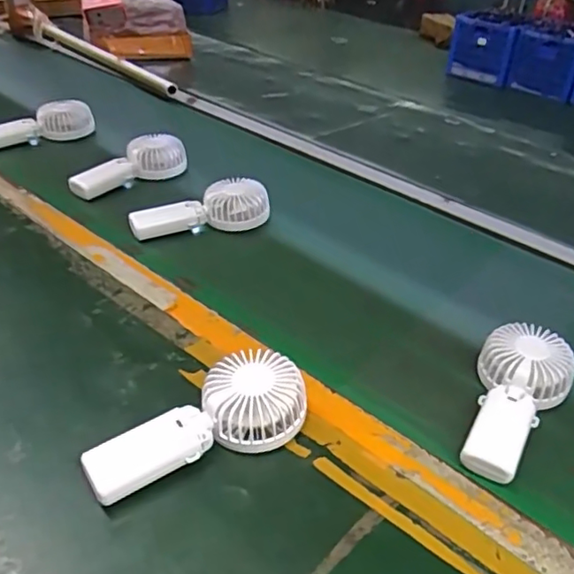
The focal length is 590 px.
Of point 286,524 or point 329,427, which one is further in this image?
point 329,427

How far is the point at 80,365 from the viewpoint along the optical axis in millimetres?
560

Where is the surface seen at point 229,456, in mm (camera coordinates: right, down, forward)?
(-47, 139, 483)

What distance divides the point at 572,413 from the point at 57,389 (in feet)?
1.58

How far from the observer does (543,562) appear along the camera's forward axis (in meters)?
0.42

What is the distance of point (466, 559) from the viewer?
0.42m

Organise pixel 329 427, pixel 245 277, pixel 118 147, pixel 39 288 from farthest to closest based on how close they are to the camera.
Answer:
pixel 118 147, pixel 245 277, pixel 39 288, pixel 329 427

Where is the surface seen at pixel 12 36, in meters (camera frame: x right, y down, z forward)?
(-0.643, -0.588, 1.420)

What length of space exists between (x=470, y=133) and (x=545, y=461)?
74.8 cm

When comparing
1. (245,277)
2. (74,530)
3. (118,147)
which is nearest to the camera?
(74,530)

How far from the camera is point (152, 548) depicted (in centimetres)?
41.7

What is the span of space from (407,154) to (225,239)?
0.44m

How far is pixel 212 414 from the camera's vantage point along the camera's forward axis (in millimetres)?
476

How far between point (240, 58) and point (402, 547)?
4.265ft

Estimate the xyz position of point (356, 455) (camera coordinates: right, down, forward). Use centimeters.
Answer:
(5.9, 14.1, 48.7)

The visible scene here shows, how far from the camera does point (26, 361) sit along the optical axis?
0.56m

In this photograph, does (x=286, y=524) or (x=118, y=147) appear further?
(x=118, y=147)

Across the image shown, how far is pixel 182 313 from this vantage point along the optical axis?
640mm

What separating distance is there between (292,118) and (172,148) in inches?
12.39

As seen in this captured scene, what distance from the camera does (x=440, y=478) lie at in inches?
18.72

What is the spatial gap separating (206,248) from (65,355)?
255mm

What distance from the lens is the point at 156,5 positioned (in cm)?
138.1

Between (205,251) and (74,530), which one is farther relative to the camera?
(205,251)
